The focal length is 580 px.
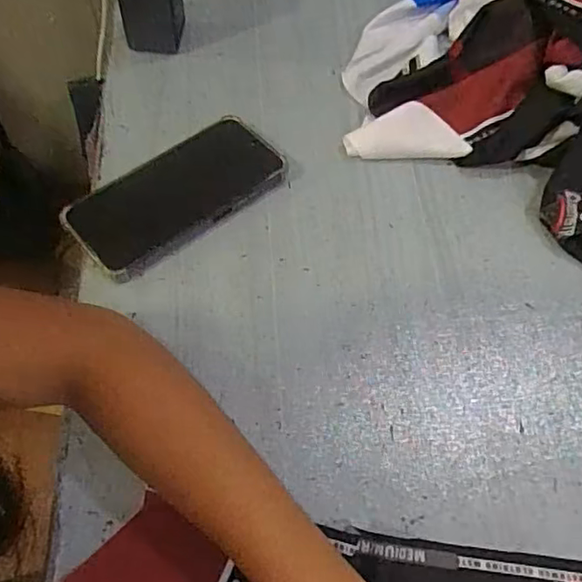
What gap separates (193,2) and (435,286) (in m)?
0.405

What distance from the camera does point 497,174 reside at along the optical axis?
49.1cm

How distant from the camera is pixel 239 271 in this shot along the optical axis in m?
0.437

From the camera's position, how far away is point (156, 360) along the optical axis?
335mm

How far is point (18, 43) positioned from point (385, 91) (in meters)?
1.003

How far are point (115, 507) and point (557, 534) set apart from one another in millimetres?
265

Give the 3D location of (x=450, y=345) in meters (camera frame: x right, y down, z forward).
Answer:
(0.112, 0.039, 0.409)

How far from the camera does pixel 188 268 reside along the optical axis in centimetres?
43.6

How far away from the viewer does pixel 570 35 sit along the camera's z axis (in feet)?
1.557

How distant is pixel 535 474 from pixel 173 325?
10.24 inches

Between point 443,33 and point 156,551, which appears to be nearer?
point 156,551

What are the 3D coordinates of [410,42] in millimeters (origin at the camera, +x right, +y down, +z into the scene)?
(112, -234, 558)

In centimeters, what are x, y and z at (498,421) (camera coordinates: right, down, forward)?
(13.6, 8.6, 38.1)

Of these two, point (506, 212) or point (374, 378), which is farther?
point (506, 212)

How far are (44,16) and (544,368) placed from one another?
1.178m

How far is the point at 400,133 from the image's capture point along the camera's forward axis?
49.3 centimetres

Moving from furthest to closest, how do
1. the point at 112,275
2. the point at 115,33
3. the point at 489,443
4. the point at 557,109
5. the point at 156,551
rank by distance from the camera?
the point at 115,33 → the point at 557,109 → the point at 112,275 → the point at 489,443 → the point at 156,551

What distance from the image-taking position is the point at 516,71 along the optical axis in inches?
19.39

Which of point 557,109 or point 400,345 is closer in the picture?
point 400,345

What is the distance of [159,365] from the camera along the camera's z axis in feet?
1.092

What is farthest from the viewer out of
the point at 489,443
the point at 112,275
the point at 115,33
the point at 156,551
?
the point at 115,33

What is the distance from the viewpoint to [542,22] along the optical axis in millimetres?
491

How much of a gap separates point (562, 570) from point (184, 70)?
1.658 ft
